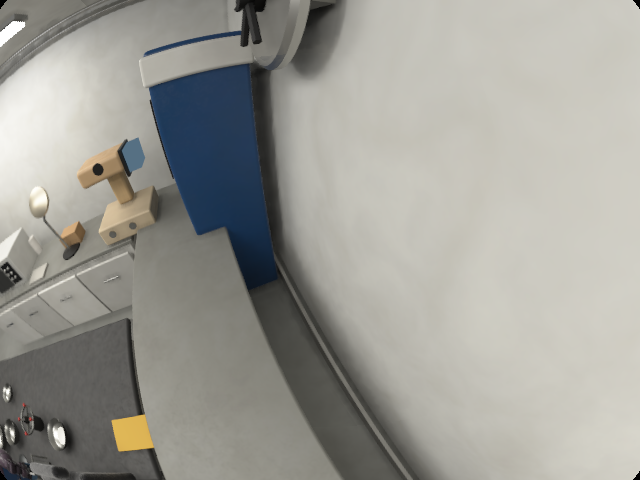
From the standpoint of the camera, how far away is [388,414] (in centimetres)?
121.6

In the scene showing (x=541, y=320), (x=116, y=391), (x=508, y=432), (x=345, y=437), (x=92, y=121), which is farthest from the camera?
(x=92, y=121)

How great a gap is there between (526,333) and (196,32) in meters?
3.219

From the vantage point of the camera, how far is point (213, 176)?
4.394 feet

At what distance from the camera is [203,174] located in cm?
129.5

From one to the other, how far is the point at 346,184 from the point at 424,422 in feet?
3.775

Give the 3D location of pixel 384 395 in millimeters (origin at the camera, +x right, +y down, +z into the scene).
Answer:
(386, 931, 1178)

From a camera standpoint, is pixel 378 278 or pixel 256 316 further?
pixel 256 316

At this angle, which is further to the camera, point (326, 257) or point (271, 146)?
point (271, 146)

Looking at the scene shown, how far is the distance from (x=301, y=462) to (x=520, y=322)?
0.954m

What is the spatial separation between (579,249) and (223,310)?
4.577 ft

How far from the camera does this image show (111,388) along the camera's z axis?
2.528ft

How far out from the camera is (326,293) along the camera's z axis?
59.98 inches

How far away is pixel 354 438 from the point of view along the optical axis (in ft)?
4.447

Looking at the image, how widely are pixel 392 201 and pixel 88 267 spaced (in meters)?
2.541

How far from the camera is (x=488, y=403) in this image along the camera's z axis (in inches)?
18.07

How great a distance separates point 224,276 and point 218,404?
0.738m

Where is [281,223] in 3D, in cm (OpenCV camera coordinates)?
(-33.3, -14.3, 203.9)

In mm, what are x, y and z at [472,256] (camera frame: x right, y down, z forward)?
(338, 37, 453)

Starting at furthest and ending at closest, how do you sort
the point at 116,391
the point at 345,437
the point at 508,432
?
the point at 345,437
the point at 116,391
the point at 508,432

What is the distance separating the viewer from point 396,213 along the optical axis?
0.656 meters

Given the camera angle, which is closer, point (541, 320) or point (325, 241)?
point (541, 320)

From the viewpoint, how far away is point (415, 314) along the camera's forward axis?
2.343 ft
